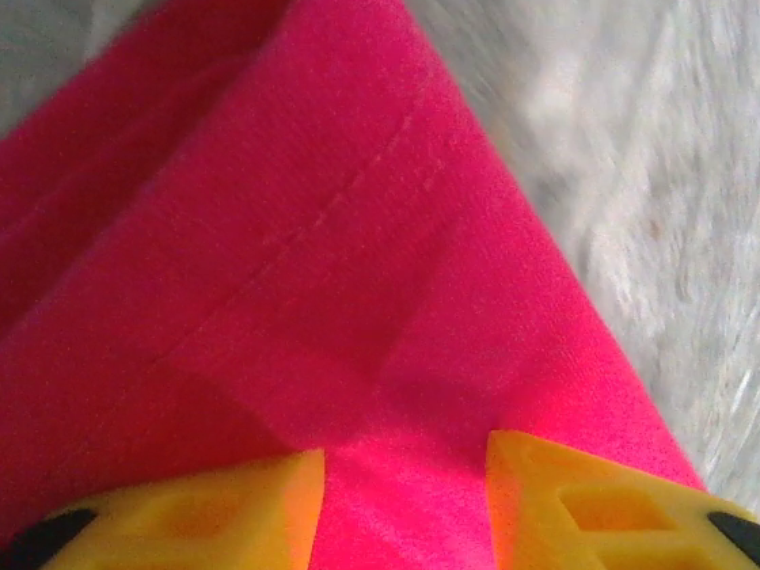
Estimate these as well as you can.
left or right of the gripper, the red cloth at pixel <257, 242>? left
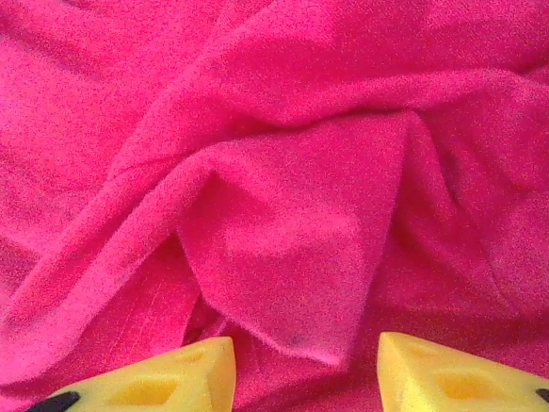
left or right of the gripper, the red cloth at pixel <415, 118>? right
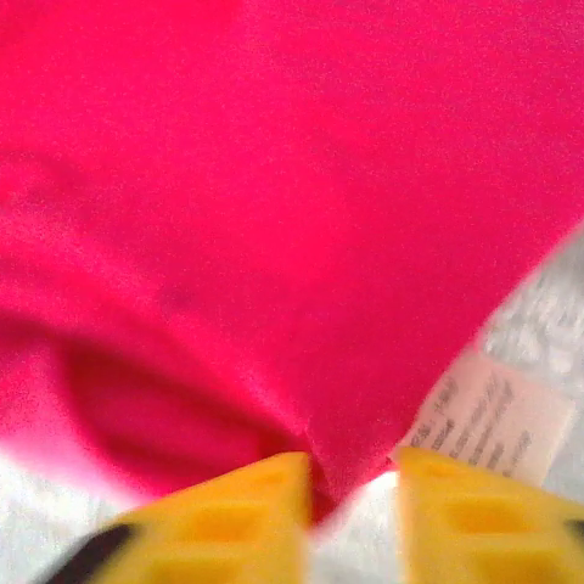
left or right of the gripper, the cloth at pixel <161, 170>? left
